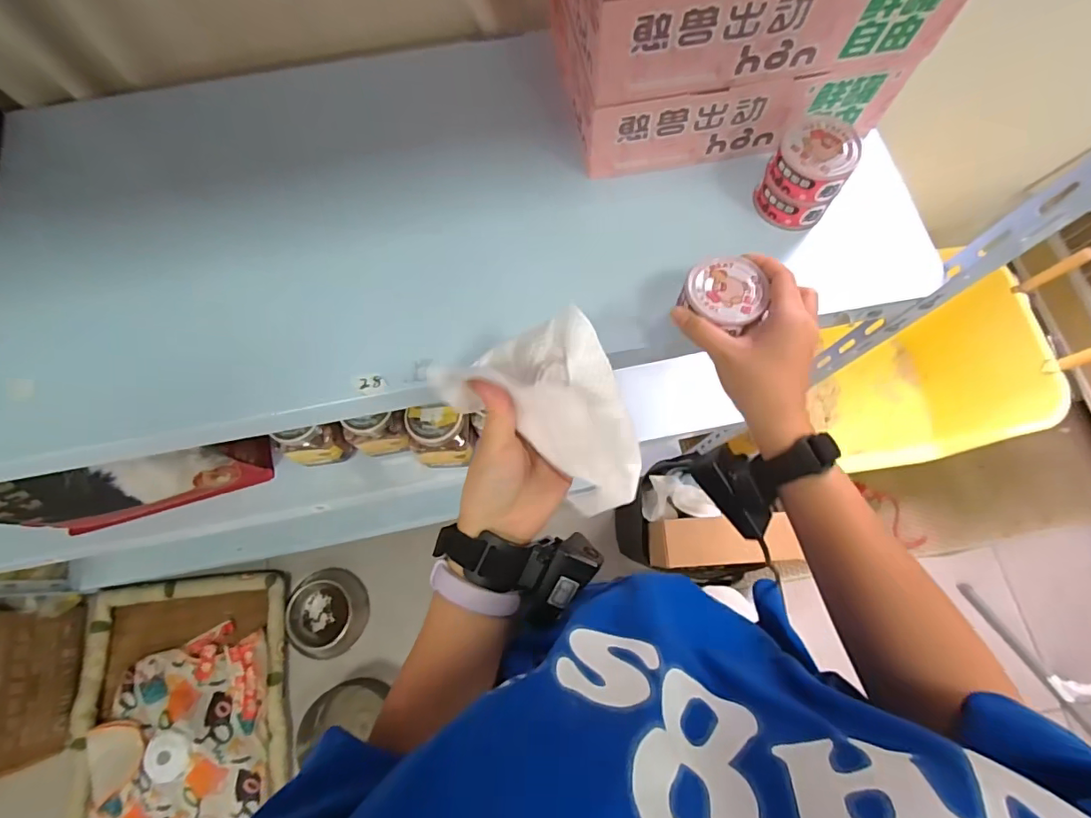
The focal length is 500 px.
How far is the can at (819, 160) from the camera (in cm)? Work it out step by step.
Endpoints: (839, 119), (790, 203)
Actual size ≈ 8.1 cm
Size in pixels = sqrt((839 - 790)^2 + (203 - 119)^2) = 97 px
Depth = focal length * actual size / size in pixels = 500 * 8.1 / 97 = 41.8 cm
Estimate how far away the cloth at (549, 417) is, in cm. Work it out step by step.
Endpoints: (520, 333), (598, 515)
Actual size ≈ 12.2 cm
Size in pixels = sqrt((598 - 520)^2 + (515 - 333)^2) = 198 px
Depth = focal length * actual size / size in pixels = 500 * 12.2 / 198 = 30.8 cm
